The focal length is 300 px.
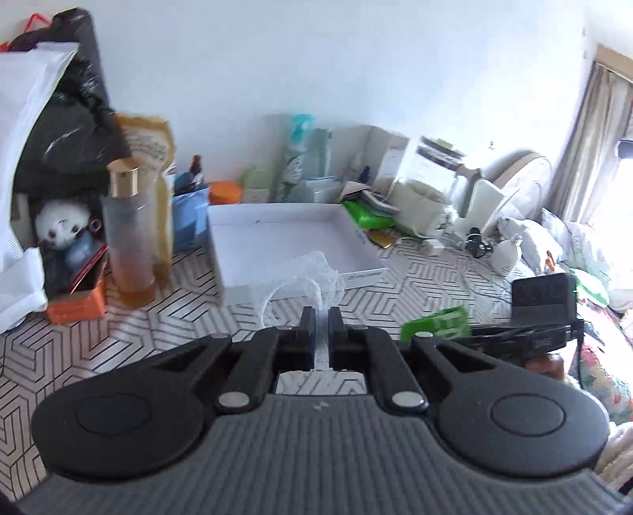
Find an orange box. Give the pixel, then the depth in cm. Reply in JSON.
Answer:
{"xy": [79, 305], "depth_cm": 26.0}

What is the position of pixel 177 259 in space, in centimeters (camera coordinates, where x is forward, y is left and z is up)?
(42.7, 22.5, -2.2)

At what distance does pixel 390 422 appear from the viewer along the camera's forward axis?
0.173 ft

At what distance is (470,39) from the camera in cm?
65.7

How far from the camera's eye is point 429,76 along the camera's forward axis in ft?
2.194

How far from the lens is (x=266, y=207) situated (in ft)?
1.727

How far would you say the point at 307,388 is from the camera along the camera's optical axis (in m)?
0.313

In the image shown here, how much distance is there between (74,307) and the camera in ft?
0.840

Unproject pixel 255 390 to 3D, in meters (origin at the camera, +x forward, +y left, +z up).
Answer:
(0.063, 0.015, -0.034)

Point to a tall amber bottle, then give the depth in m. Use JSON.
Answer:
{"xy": [129, 234], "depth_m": 0.285}

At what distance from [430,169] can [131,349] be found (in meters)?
0.677

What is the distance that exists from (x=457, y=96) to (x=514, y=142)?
0.663 metres

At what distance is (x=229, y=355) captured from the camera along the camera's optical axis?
8.7cm

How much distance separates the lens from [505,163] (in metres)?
1.215

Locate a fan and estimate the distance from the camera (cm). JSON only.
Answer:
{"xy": [514, 190], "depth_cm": 131.9}

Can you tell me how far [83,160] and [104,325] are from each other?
199mm

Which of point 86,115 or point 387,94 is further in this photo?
point 387,94

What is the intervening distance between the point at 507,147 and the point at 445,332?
134.5 centimetres

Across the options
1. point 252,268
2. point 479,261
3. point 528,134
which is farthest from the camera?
point 528,134

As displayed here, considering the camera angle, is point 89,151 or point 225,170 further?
point 225,170

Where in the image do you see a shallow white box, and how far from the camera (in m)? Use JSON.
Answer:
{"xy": [293, 238], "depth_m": 0.534}
